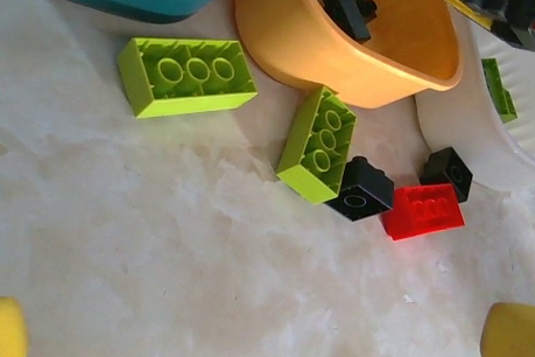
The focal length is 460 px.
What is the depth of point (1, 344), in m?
0.09
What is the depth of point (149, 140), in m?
0.22
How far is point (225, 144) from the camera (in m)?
0.25
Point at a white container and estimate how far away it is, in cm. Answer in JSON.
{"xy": [458, 112], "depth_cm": 34.1}
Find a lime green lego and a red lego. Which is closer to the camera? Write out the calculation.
Lime green lego: at (173, 77), depth ≈ 21.9 cm
Red lego: at (424, 210), depth ≈ 30.2 cm
Depths: 21.9 < 30.2
Closer: lime green lego
